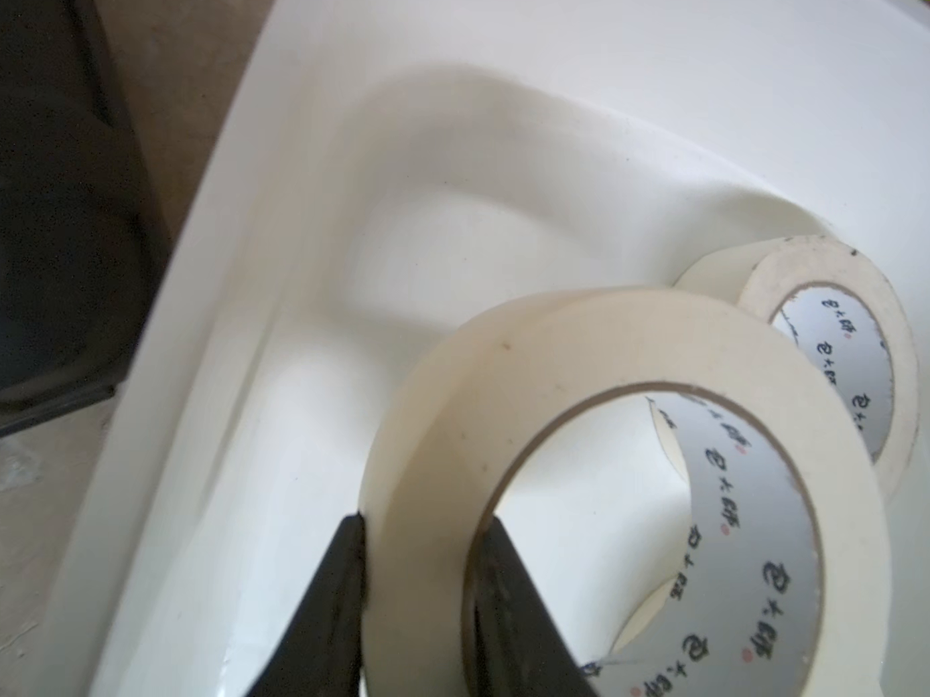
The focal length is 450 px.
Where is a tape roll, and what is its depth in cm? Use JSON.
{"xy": [802, 282], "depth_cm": 18.5}
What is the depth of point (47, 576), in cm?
14.1
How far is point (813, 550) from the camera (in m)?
0.096
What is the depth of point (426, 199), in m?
0.178
